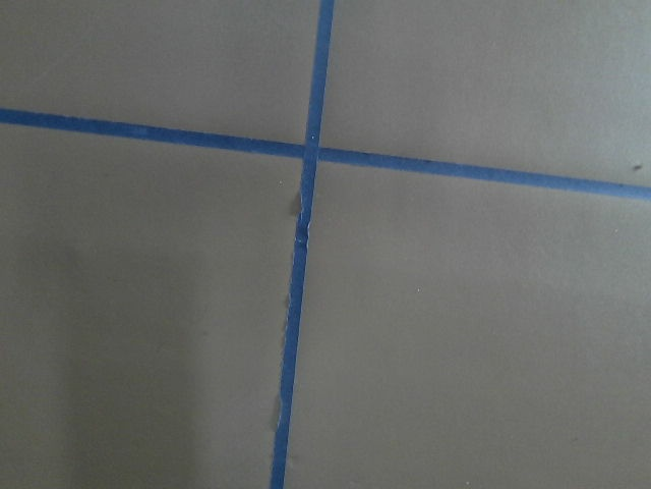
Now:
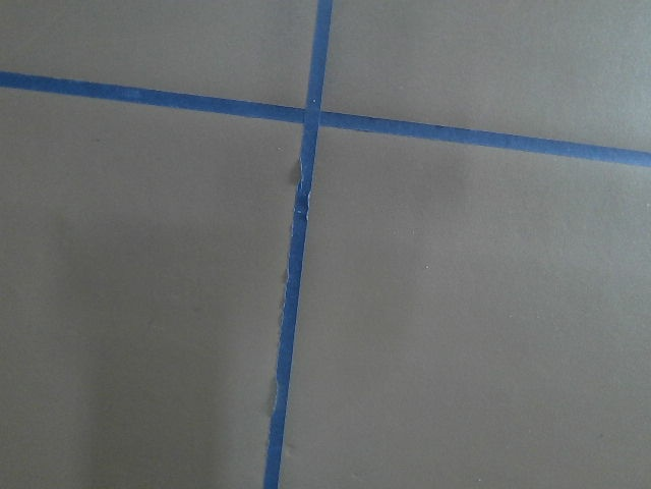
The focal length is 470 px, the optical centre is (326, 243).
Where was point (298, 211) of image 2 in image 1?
[299, 240]
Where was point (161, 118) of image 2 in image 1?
[168, 154]
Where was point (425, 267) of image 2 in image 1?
[416, 290]
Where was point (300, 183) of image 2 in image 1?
[300, 215]
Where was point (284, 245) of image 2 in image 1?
[286, 272]
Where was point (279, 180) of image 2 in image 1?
[280, 212]
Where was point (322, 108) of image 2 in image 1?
[321, 144]
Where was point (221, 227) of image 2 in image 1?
[226, 257]
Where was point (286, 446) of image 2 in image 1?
[289, 459]
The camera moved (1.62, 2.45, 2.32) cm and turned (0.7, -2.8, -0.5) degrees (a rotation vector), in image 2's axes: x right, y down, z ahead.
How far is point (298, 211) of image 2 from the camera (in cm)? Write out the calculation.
Same point in image 1: (299, 240)
Lens distortion: small
Corrected for the turn = (299, 240) rotated by (-0.7, 2.8, 0.5) degrees = (322, 246)
Shift in y = 246 − 211 = 35 px
Pixels from centre = 246 − 243 = 3 px
Depth = (focal length × move down − pixels from centre × move ahead) ÷ shift = (470 × 2.45 − 3 × 2.32) ÷ 35 = (1151.5 − 6.96) ÷ 35 = 1144.54 ÷ 35 = 32.7 cm
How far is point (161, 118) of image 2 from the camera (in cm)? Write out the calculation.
Same point in image 1: (168, 154)
Lens distortion: small
Corrected for the turn = (168, 154) rotated by (-0.7, 2.8, 0.5) degrees = (194, 160)
Shift in y = 160 − 118 = 42 px
Pixels from centre = 160 − 243 = -83 px
Depth = (focal length × move down − pixels from centre × move ahead) ÷ shift = (470 × 2.45 − (-83) × 2.32) ÷ 42 = (1151.5 − (-192.56)) ÷ 42 = 1344.06 ÷ 42 = 32.0 cm
